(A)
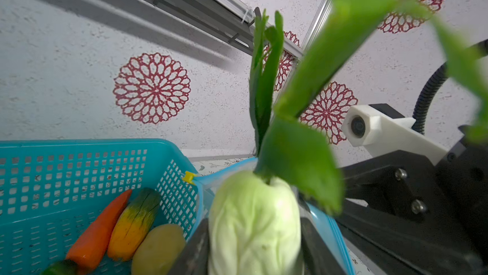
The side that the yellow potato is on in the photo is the left.
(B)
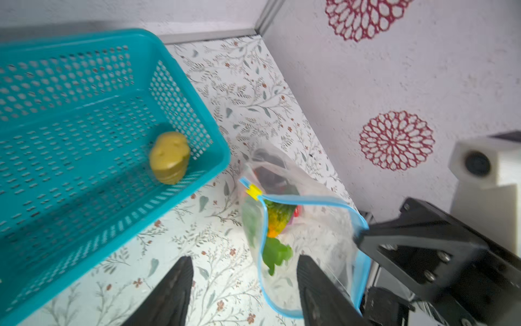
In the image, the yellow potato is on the left.
